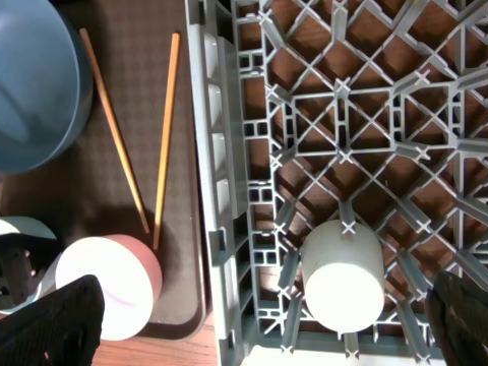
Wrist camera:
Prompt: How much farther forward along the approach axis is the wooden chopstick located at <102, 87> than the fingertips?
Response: 309 mm from the fingertips.

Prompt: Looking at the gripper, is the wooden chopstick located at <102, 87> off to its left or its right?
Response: Left.

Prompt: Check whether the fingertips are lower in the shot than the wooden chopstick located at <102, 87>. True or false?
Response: True.

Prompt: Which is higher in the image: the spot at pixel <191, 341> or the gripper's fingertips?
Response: In the image, the gripper's fingertips appear higher than the spot at pixel <191, 341>.

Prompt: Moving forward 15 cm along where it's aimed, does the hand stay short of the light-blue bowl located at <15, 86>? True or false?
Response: True

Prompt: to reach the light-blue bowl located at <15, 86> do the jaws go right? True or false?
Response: False

